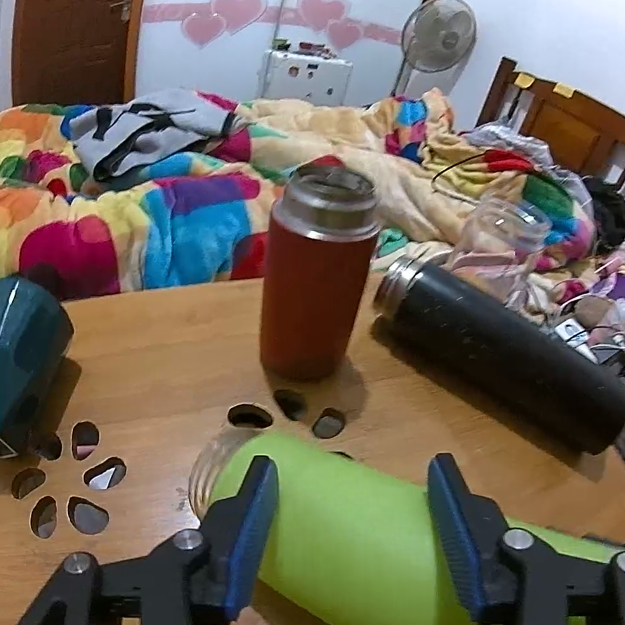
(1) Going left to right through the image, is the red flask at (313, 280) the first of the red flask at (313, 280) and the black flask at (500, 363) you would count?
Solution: yes
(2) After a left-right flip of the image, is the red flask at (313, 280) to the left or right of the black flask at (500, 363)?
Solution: right
